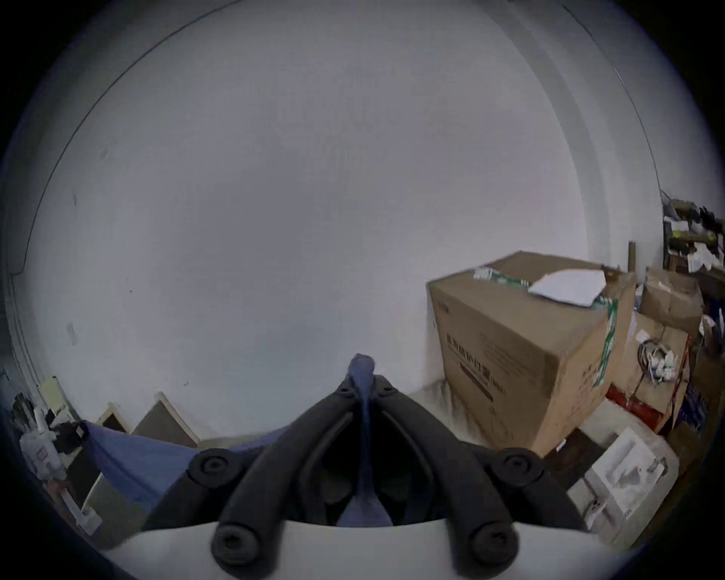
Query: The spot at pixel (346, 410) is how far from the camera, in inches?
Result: I'd estimate 3.1 in.
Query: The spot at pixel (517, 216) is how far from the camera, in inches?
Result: I'd estimate 31.0 in.
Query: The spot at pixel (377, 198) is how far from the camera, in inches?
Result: I'd estimate 28.2 in.
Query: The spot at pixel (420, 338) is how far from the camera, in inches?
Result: I'd estimate 34.4 in.
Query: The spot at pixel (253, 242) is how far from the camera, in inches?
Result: I'd estimate 27.5 in.
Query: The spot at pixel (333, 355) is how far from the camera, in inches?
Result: I'd estimate 32.9 in.
